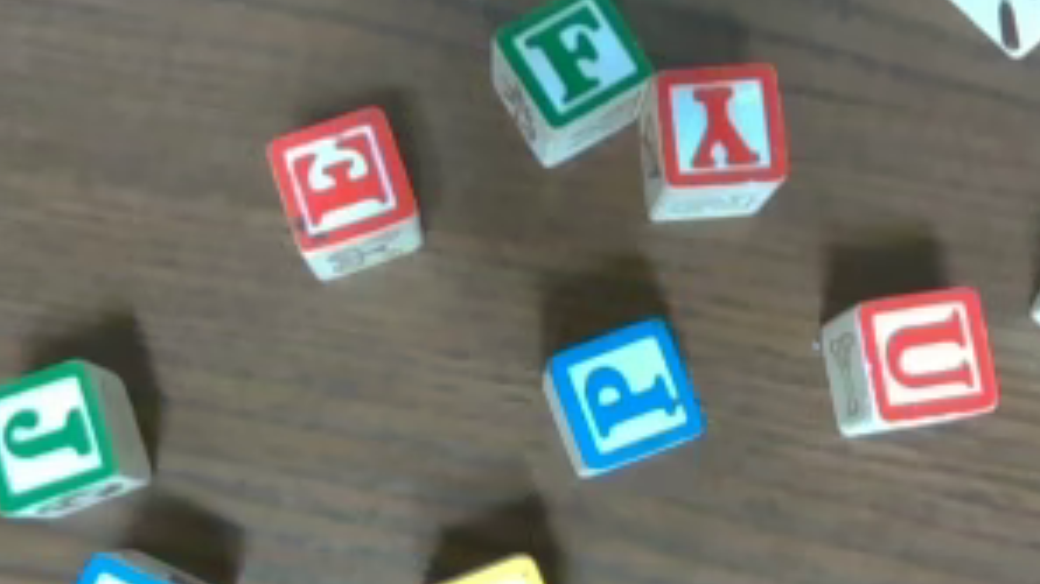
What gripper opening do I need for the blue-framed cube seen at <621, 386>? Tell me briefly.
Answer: I'd put it at 0.032 meters.
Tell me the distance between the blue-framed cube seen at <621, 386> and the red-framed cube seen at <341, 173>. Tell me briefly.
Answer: Estimated: 0.085 meters.
